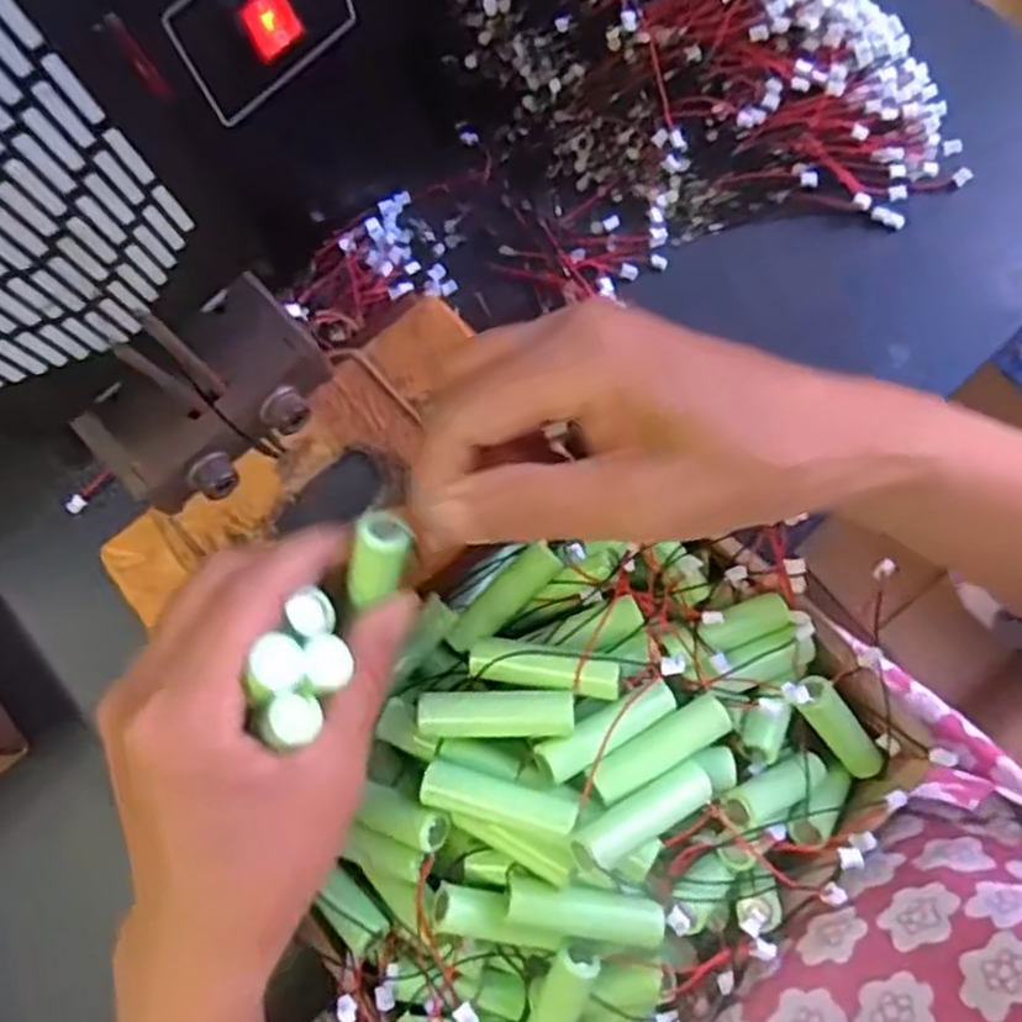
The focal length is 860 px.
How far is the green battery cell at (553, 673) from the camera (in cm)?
28.0
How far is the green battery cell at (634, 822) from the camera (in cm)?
26.3
